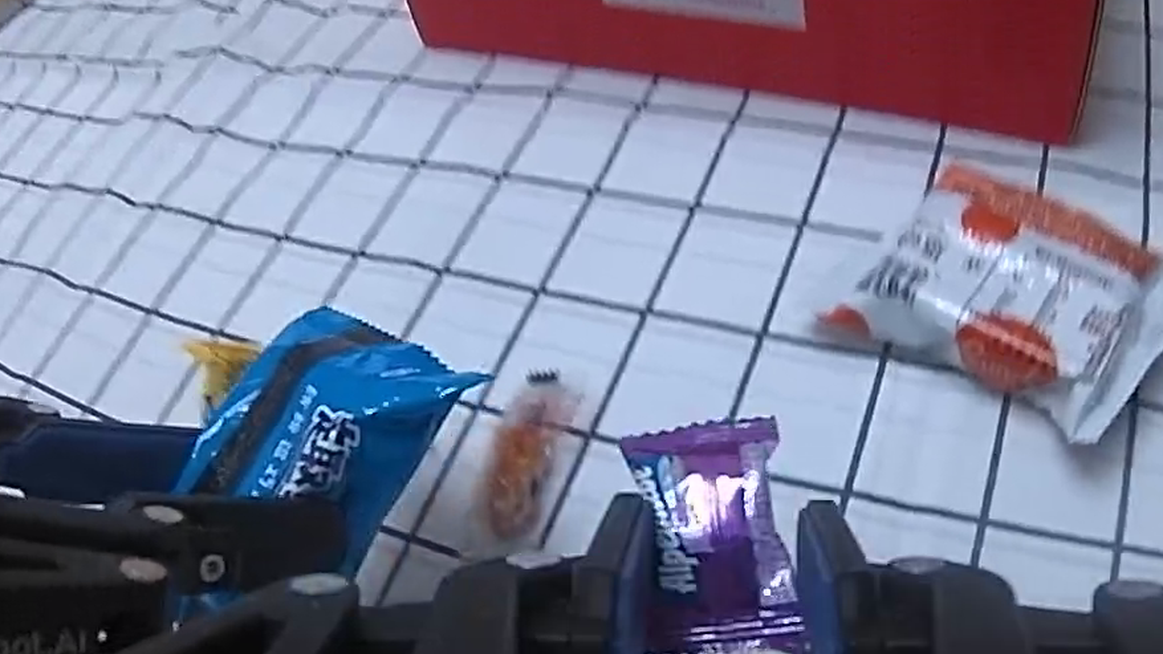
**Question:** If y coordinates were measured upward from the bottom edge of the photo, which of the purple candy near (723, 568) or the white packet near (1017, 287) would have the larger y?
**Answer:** the white packet

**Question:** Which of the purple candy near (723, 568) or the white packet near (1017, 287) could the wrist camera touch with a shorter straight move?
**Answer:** the purple candy

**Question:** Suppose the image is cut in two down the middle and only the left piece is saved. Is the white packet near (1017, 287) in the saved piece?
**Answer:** no

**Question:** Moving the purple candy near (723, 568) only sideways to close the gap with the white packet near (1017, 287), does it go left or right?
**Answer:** right

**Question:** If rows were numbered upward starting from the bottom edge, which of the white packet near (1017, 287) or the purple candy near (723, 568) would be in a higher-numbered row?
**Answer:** the white packet

